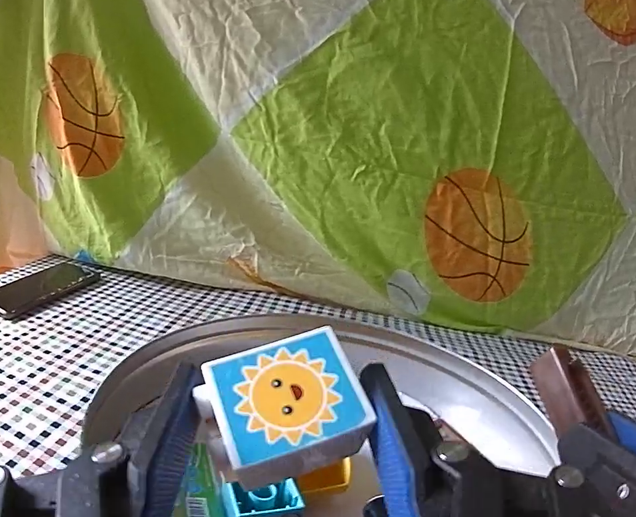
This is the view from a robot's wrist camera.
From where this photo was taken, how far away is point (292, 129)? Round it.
44 cm.
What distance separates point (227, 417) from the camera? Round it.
9 cm.
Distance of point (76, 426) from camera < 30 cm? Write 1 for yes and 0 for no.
1
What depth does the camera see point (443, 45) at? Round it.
41 cm.
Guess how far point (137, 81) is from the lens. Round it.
43 cm.
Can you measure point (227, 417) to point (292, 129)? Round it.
40 cm.
